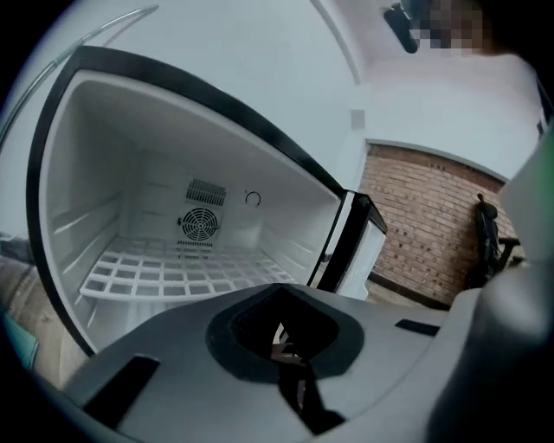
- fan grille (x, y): (200, 226)
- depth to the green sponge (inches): not in frame
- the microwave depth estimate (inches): not visible
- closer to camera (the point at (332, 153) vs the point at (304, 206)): point at (304, 206)
